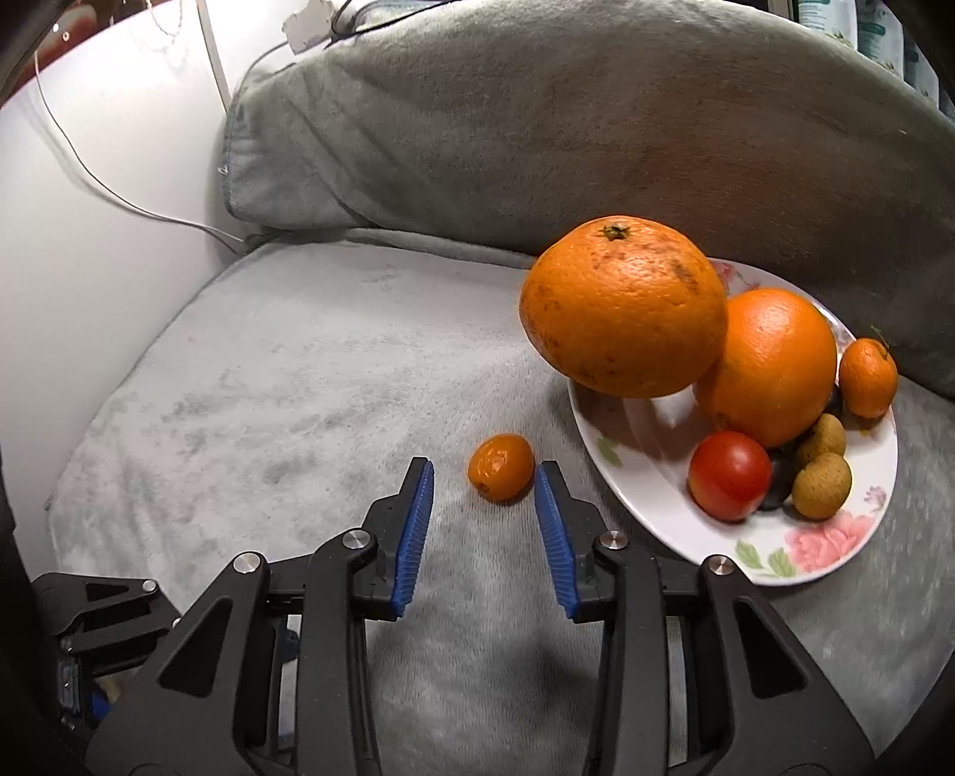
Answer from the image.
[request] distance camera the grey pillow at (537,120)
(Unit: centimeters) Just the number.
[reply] 16.5
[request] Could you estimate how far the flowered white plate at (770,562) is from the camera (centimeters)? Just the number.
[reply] 8.2
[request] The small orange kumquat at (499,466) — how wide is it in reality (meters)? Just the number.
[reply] 0.028
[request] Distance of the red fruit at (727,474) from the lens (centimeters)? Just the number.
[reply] 9.9
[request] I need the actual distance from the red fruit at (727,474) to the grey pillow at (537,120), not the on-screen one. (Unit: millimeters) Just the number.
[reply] 193
